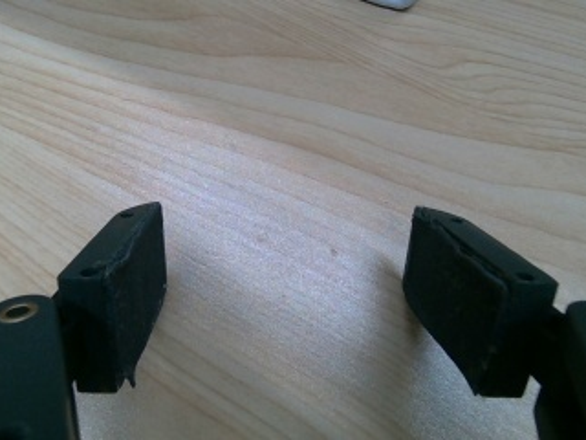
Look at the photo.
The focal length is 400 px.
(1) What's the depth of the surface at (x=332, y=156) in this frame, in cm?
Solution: Around 12.8cm.
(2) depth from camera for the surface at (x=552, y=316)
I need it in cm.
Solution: Around 7.0cm.
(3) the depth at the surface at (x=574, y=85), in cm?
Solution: Around 15.4cm.
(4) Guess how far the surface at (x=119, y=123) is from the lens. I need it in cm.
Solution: Around 12.7cm.
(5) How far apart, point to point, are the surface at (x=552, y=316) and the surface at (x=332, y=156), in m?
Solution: Around 0.075m.
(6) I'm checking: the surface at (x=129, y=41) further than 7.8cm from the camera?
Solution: Yes.
